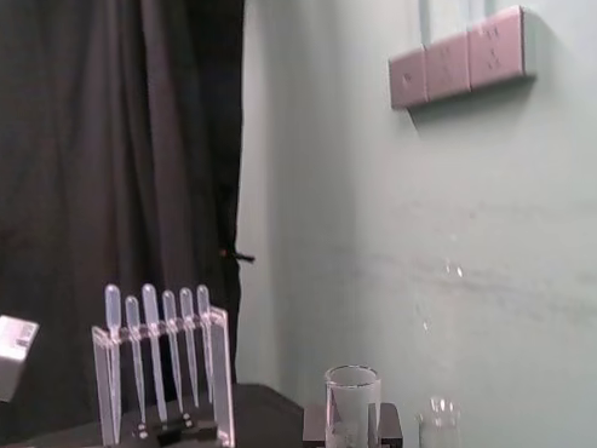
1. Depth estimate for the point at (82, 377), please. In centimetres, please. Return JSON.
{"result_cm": 118.1}
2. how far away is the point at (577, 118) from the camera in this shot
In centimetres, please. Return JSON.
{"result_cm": 62.1}
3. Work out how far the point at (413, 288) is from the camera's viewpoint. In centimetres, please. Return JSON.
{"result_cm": 90.0}
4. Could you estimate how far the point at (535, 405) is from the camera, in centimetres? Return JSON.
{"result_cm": 68.8}
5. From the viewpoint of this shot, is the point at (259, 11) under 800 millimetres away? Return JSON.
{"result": false}
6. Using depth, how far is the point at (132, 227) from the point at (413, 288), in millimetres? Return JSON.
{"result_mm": 606}
